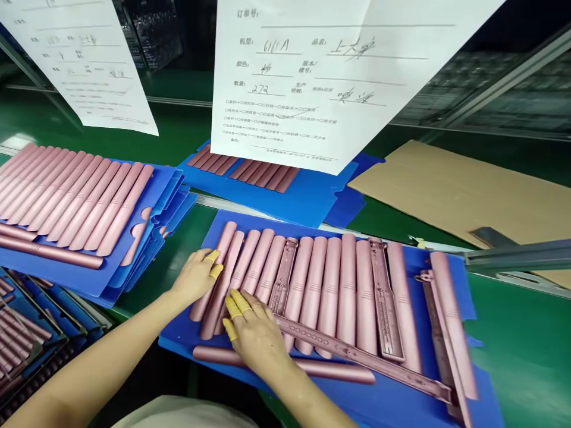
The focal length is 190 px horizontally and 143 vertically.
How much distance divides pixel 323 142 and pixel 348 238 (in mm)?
344

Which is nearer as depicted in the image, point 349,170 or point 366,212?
point 366,212

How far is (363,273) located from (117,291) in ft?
1.592

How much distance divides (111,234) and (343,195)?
615mm

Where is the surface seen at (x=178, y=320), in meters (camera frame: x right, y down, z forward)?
(-0.197, 0.280, 0.326)

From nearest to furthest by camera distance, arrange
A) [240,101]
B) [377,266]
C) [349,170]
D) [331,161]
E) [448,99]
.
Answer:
[240,101]
[331,161]
[377,266]
[349,170]
[448,99]

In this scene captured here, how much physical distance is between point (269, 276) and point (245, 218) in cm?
17.7

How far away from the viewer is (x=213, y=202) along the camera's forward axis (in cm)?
52.4

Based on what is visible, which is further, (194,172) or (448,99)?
(448,99)

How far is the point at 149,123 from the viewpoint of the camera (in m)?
0.193

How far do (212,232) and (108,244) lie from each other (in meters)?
0.226

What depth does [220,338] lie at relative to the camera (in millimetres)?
329

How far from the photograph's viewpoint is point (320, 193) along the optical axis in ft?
2.073

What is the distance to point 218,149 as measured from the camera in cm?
21.3

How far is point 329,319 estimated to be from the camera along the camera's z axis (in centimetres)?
41.1

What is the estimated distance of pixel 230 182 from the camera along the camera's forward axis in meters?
0.575

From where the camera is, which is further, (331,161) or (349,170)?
(349,170)

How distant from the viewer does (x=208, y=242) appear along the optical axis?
0.408 m

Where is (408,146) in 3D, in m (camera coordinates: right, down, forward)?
(0.359, -0.293, 0.828)

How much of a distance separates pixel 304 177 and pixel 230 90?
494mm

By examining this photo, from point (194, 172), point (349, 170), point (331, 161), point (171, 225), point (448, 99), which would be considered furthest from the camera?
point (448, 99)

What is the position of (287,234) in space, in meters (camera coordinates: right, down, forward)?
(-0.001, 0.061, 0.474)

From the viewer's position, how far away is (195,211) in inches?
20.24
